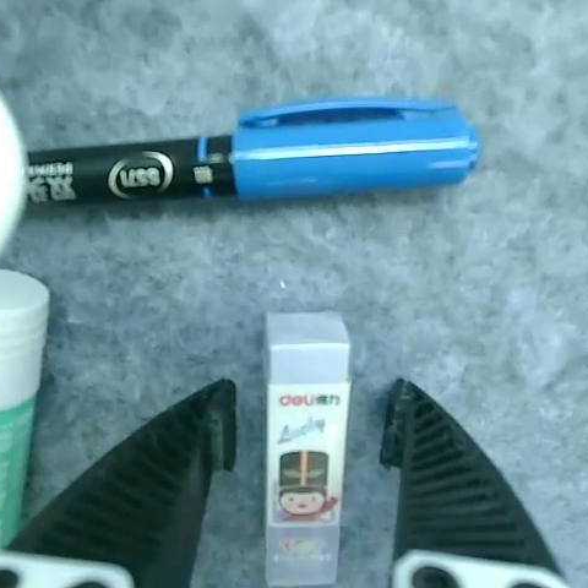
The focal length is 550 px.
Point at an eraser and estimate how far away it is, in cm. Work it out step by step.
Position in the image: (308, 442)
Opposite edges: (266, 449), (345, 449)
Apparent size = 345 − 266 = 79 px
Physical size ≈ 1.5 cm
Distance = focal length × physical size ÷ apparent size = 550 × 1.5 ÷ 79 = 10.4 cm
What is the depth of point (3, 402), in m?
0.106
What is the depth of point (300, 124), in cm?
9.5
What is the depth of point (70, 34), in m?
0.097
